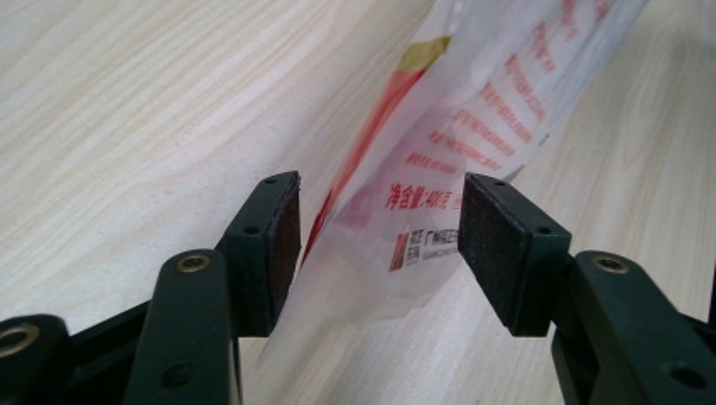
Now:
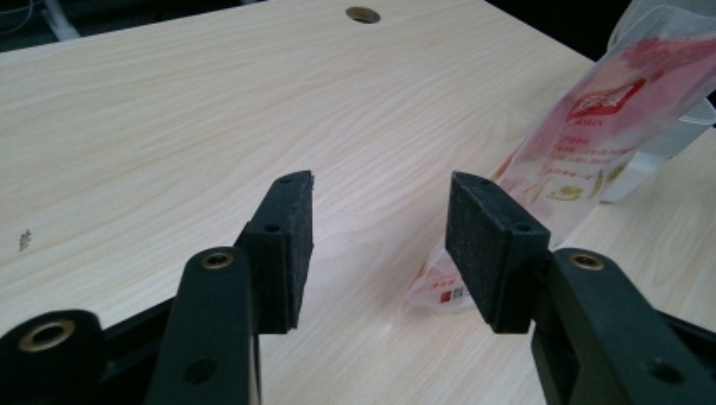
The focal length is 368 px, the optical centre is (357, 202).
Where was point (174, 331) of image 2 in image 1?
on the gripper
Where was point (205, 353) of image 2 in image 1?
on the gripper
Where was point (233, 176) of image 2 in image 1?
out of view
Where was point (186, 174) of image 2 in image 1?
out of view
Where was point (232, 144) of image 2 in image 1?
out of view
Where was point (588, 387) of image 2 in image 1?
on the gripper
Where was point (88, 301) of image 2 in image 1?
out of view
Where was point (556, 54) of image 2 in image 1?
out of view
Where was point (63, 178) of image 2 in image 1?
out of view
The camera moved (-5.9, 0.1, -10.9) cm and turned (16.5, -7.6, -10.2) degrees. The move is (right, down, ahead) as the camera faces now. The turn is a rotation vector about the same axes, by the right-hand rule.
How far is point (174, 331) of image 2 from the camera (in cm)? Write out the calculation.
Match in image 1: it moves with the camera, so can't triangulate
Depth by eye ≈ 5.6 cm
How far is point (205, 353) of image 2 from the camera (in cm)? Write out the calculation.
Match in image 1: it moves with the camera, so can't triangulate
Depth by eye ≈ 5.2 cm
